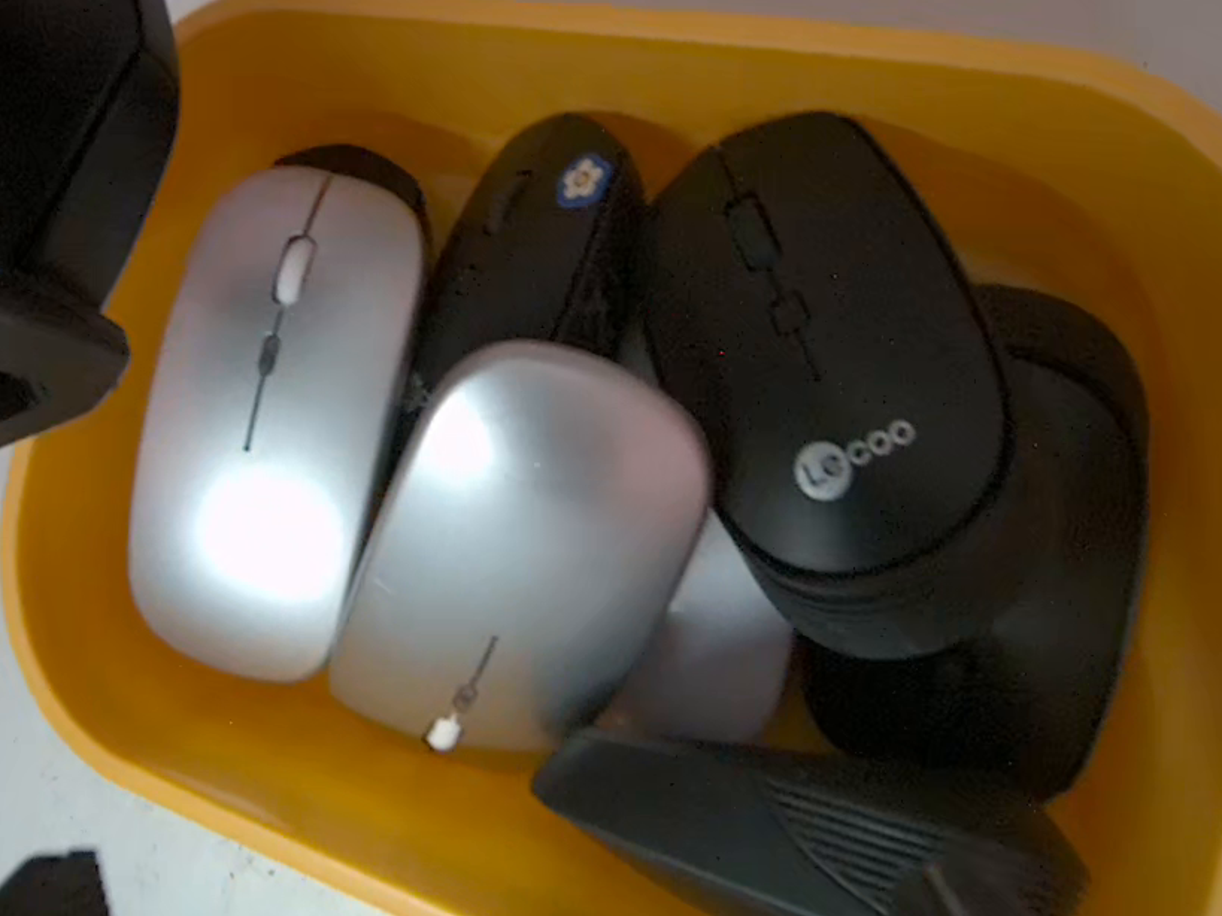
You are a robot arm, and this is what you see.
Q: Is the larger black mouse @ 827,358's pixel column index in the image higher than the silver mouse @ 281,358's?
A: yes
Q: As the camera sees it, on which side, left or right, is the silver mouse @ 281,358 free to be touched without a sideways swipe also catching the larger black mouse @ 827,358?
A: left
